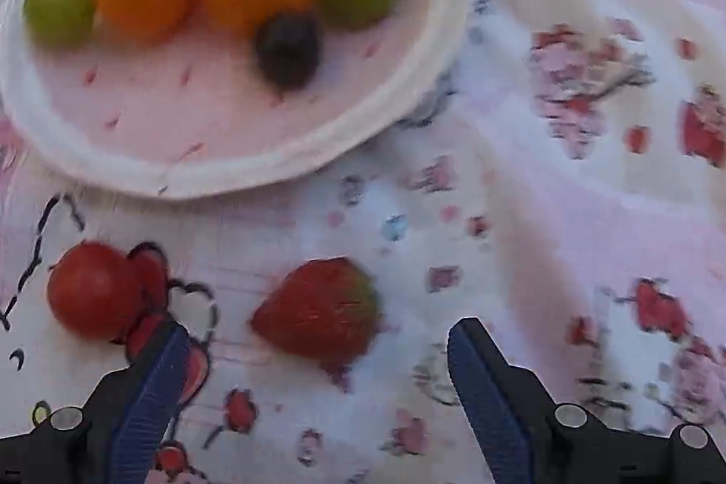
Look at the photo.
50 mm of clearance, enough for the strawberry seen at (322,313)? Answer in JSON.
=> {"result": true}
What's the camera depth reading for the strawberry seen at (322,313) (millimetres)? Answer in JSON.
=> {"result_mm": 116}
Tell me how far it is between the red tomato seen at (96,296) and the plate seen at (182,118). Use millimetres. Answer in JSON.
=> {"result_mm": 72}
